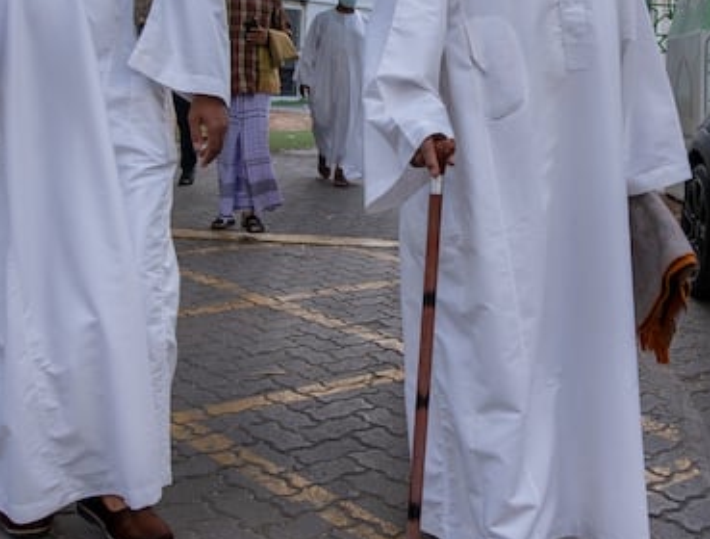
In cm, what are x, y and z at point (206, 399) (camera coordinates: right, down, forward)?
(-55, 48, 462)

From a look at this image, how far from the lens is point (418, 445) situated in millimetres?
2726

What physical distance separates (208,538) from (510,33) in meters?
1.55

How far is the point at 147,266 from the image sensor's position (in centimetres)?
324

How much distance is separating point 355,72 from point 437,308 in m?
8.68

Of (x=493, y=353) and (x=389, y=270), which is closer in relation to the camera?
(x=493, y=353)

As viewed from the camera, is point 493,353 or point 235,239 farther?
point 235,239

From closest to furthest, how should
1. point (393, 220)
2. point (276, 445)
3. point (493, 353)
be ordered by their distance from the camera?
point (493, 353), point (276, 445), point (393, 220)

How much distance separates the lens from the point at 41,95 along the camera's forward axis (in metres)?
3.18

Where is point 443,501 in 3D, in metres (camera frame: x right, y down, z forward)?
(0.22, 0.57, 3.15)

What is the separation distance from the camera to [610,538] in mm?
3101

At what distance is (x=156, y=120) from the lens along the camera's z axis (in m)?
3.31

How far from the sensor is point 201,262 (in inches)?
287

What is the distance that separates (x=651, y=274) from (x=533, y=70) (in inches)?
24.0

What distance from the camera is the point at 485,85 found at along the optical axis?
9.89ft

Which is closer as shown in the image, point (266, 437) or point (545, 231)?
point (545, 231)

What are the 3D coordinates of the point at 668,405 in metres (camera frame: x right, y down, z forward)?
(1.19, 0.51, 4.88)

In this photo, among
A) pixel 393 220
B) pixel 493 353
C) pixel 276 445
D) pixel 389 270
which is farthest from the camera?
pixel 393 220

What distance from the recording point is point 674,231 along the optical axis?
319cm

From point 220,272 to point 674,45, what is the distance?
6.96 metres

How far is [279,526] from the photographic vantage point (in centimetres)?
347

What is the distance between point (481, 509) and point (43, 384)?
114 cm

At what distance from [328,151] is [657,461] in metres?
7.94
